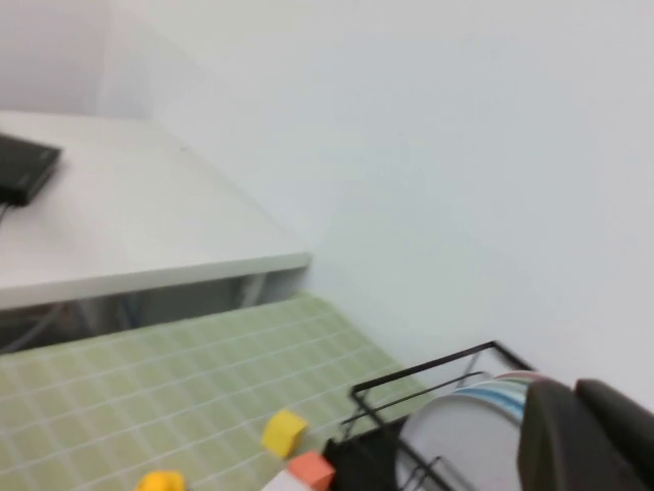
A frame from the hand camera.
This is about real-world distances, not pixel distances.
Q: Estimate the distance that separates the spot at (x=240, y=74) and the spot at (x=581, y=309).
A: The 3D distance between the spot at (x=240, y=74) and the spot at (x=581, y=309) comes to 76.9 cm.
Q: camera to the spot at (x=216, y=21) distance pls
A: The estimated depth of the spot at (x=216, y=21) from the camera is 122.4 cm.
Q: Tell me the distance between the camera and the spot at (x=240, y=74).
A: From where the picture was taken, the spot at (x=240, y=74) is about 120.1 cm away.
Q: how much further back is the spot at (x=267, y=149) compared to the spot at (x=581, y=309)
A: From the camera, the spot at (x=267, y=149) is more distant than the spot at (x=581, y=309) by 41.0 cm.
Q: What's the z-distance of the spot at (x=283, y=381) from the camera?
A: The camera is separated from the spot at (x=283, y=381) by 83.1 cm.
